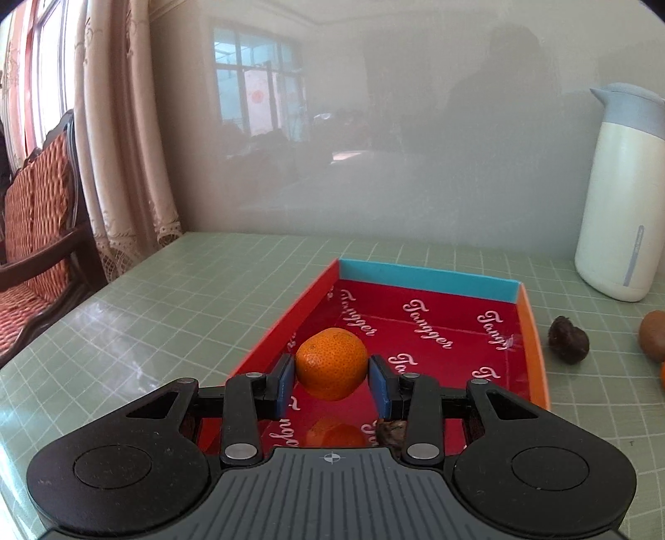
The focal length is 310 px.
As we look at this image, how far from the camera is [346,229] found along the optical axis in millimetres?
498

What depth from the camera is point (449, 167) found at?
0.392m

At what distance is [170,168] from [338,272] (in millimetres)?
520

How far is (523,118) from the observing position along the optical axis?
1.036 ft

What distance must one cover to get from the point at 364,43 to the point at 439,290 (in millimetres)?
367

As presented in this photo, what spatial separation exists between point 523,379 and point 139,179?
0.685 m

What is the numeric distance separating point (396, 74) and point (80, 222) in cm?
72.7

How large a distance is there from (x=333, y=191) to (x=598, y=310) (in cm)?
41.2

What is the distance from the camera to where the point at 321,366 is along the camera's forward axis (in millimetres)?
127

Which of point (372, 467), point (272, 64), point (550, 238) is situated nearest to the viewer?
point (372, 467)

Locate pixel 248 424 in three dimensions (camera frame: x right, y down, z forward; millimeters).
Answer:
(-21, 35, 71)

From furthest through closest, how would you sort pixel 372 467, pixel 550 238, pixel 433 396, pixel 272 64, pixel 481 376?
pixel 272 64 > pixel 550 238 > pixel 481 376 > pixel 433 396 > pixel 372 467

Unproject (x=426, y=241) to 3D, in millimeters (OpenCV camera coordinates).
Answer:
(144, -69, 457)

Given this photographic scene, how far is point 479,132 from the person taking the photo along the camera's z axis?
0.352 meters

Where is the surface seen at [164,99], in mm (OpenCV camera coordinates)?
(-352, -395, 496)

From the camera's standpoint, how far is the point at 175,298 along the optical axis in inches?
13.66

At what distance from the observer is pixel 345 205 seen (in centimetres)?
48.0

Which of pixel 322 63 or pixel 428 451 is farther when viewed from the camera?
pixel 322 63

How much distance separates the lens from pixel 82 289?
586 millimetres

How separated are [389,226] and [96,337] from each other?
0.434m

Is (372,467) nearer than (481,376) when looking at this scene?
Yes

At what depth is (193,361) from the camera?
0.251 metres

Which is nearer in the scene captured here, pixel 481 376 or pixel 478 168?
pixel 481 376
